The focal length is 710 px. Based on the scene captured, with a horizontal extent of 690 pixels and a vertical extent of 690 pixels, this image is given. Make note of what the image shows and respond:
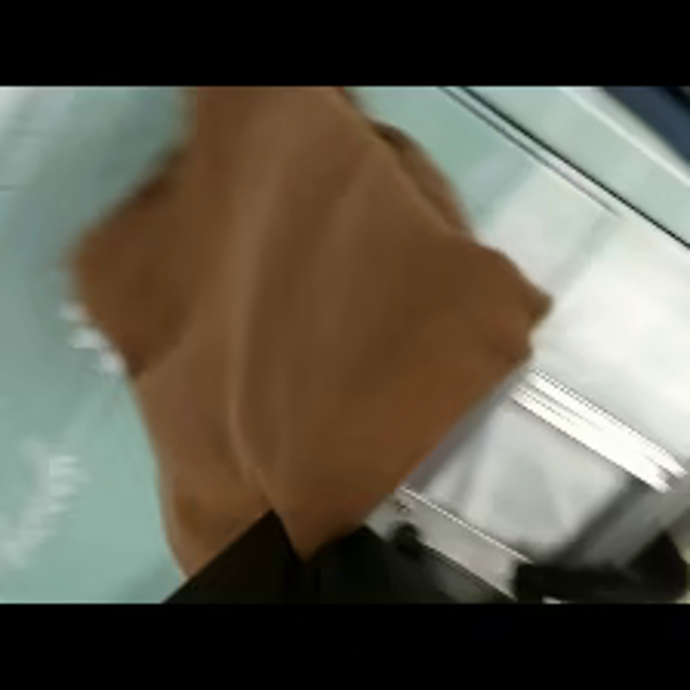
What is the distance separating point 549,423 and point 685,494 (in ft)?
0.334

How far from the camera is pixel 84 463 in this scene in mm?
493

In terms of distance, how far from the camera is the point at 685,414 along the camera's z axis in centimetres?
44.5

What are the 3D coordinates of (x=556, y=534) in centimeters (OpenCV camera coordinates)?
(17.4, 10.2, 47.9)

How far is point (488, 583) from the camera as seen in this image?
1.616ft

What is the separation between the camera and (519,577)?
1.595 ft

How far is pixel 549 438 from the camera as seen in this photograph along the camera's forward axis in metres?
0.457

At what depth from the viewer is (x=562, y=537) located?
1.570 feet

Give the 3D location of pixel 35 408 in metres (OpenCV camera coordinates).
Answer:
(-0.181, 0.017, 0.484)

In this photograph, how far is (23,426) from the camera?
0.489m

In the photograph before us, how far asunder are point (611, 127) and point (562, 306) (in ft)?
0.337

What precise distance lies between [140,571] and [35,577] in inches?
3.15

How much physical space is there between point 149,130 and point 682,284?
0.327 meters

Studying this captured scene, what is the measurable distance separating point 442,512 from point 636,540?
0.130 m

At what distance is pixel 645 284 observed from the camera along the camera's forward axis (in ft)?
1.384

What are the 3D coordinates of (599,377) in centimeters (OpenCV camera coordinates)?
(18.7, -0.4, 44.2)

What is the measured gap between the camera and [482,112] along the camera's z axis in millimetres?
398

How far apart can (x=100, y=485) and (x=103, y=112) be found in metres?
0.246
